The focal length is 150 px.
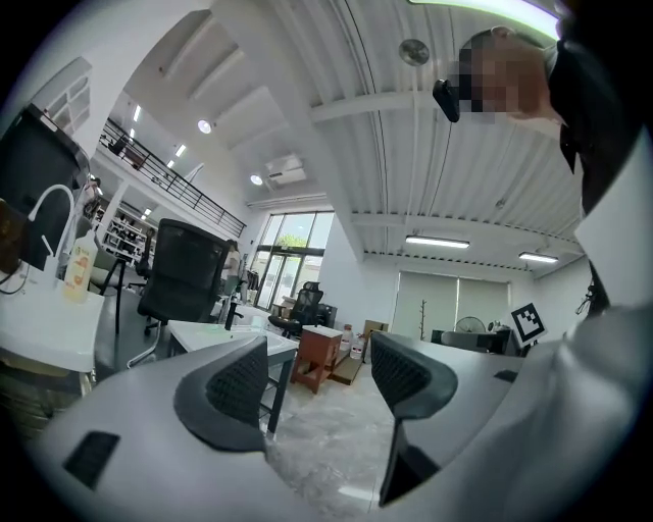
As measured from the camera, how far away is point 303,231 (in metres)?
5.837

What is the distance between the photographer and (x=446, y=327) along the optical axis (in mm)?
3183

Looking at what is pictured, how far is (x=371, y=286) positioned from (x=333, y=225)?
2.407m

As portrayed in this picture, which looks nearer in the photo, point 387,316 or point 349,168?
point 349,168

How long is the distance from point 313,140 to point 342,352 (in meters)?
3.591

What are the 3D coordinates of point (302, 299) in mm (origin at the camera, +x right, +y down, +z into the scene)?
(-307, 612, 2461)

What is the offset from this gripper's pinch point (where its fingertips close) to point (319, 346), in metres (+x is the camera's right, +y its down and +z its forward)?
(-0.026, 0.952, 1.592)

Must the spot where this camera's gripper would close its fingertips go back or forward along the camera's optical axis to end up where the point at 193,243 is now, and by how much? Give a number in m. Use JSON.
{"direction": "forward", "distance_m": 0.606}

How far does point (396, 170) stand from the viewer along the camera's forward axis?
1716 mm

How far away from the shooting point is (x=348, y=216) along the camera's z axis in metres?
2.730

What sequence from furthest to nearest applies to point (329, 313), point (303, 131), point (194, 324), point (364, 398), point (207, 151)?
1. point (207, 151)
2. point (329, 313)
3. point (364, 398)
4. point (303, 131)
5. point (194, 324)

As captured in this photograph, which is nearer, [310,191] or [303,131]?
[303,131]

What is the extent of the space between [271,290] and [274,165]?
4519mm

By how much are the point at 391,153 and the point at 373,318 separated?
3.639m

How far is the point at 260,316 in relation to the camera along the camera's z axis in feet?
13.885

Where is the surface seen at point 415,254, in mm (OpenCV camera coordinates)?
(2508, -196, 3735)

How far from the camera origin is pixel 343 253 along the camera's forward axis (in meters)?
4.708

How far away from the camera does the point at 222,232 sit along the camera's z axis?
5.631 metres

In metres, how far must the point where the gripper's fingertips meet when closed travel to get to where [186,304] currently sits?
1.046

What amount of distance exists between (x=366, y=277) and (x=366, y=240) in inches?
44.77

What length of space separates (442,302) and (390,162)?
377.3 centimetres

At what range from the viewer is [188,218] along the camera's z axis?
171.54 inches

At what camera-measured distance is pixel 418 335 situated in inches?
132.22

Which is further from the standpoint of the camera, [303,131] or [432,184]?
[432,184]

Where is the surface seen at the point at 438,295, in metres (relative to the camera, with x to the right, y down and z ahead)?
(3.143, 0.903, 3.537)

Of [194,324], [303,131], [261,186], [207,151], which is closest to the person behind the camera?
[194,324]

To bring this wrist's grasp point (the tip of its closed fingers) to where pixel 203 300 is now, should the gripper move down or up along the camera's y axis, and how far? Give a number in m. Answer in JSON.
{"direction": "down", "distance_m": 0.182}
